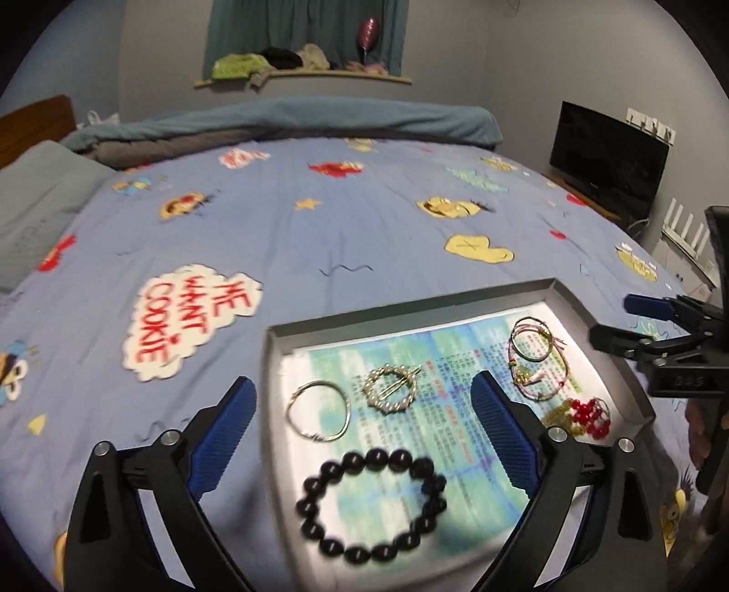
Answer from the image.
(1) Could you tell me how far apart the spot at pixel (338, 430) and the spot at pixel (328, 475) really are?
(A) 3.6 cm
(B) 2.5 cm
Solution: (A)
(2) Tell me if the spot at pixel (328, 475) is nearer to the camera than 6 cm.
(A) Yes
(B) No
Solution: (B)
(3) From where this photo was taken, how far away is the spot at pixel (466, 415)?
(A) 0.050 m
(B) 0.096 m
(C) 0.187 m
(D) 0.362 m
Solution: (C)
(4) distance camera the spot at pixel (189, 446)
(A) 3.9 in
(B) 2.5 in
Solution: (B)
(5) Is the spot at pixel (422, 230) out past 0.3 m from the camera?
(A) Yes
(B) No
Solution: (A)
